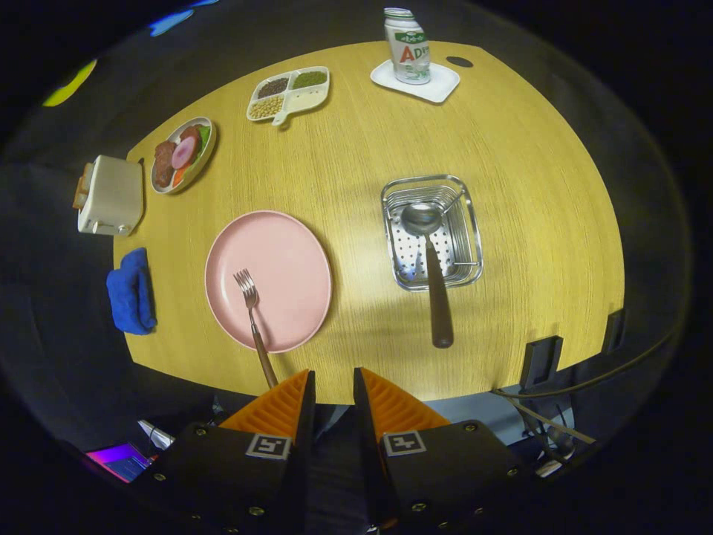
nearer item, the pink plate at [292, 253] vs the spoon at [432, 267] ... The spoon
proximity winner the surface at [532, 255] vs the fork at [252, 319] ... The surface at [532, 255]
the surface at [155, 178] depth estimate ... 364 mm
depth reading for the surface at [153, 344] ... 388 mm
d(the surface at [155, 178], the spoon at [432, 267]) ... 597 mm
